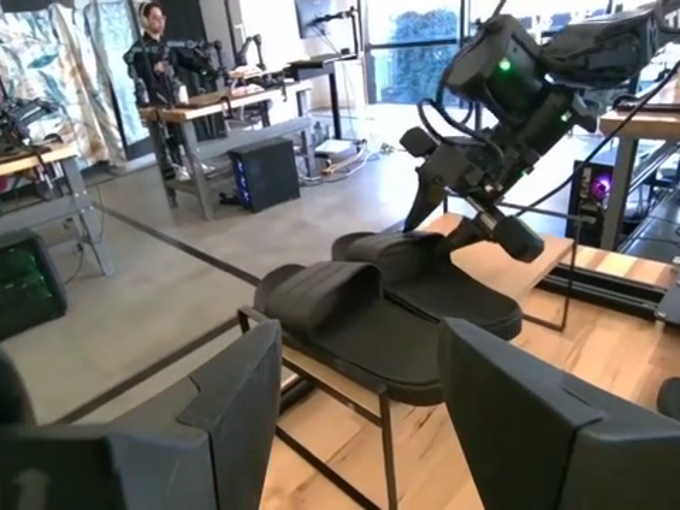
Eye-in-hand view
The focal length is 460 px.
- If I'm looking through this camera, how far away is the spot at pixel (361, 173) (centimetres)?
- 433.3 cm
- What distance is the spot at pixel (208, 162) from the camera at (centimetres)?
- 379.6 cm
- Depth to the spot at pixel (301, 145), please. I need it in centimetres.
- 442.0 cm
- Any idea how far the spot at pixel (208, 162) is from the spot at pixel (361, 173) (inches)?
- 55.3 in
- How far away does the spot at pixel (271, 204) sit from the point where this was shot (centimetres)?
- 376.1 cm
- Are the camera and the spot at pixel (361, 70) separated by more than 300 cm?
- Yep
